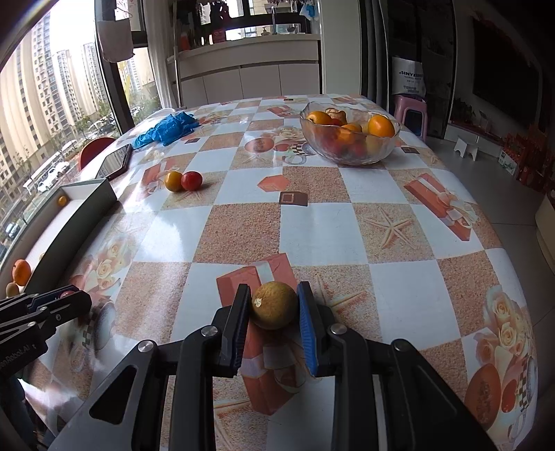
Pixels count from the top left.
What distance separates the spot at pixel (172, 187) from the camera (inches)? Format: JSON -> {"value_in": 8.2}
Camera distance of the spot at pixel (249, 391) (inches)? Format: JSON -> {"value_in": 3.5}
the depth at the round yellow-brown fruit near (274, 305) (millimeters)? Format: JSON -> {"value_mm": 103}
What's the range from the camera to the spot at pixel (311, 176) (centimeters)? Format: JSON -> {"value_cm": 21.5}
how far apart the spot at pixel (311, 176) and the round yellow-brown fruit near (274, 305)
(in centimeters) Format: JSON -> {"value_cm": 15.4}
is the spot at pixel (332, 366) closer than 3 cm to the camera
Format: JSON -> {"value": false}
